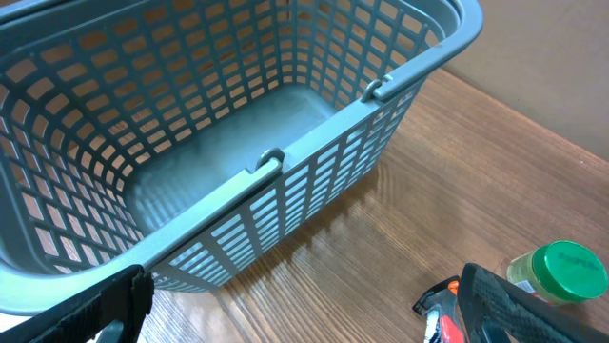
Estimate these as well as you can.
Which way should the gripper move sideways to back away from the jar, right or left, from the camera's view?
left
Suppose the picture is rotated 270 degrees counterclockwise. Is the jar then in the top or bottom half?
bottom
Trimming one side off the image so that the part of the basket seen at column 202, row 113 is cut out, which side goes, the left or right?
left
